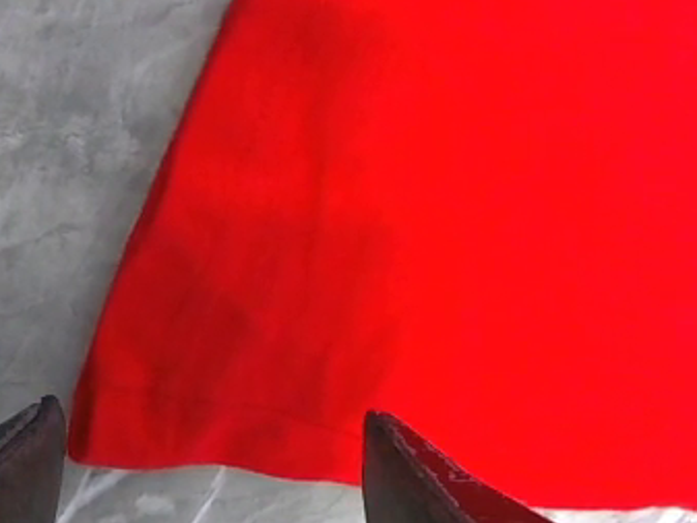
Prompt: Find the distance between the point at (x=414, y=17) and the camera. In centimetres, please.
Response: I'd estimate 16.5 cm.

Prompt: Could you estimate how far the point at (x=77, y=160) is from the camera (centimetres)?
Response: Roughly 14.1 cm.

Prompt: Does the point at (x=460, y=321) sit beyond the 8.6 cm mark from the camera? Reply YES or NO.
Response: YES

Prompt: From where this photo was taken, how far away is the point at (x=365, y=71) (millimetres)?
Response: It's about 163 mm away.

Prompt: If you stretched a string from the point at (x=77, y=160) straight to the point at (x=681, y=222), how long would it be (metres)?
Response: Best guess: 0.154 m.

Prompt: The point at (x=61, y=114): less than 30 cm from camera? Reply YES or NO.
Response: YES

